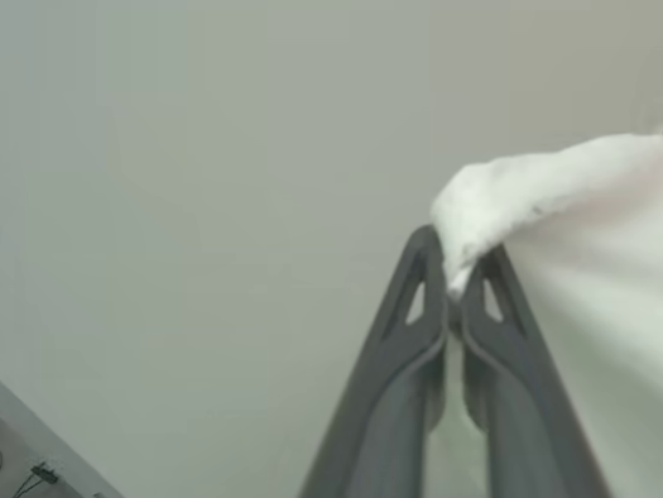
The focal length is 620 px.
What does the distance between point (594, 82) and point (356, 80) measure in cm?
17.0

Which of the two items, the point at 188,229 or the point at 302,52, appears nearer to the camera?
the point at 302,52

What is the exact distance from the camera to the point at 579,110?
0.421 metres

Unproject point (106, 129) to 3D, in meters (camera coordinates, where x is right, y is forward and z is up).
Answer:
(-0.143, 0.416, 0.078)

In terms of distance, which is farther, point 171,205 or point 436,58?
point 171,205

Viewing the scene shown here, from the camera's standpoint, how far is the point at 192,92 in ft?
1.333

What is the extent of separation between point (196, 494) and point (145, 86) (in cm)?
37.1

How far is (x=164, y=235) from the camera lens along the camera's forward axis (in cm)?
45.5

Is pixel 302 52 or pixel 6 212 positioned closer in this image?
pixel 302 52

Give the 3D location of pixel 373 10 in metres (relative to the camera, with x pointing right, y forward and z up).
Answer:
(0.026, 0.384, 0.152)

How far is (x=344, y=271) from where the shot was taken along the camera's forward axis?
47.8 centimetres

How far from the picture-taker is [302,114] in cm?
41.5

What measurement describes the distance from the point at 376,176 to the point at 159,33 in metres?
0.167

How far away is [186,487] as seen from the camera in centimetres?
58.2

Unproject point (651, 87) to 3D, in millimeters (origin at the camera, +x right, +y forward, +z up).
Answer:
(232, 415, 118)

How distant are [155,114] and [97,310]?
15.9 cm

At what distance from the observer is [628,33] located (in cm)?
39.4

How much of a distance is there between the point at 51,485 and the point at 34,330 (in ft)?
3.656

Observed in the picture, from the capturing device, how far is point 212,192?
1.446 ft

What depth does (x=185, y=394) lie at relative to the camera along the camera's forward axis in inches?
20.83

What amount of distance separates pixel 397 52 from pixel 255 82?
0.094 m
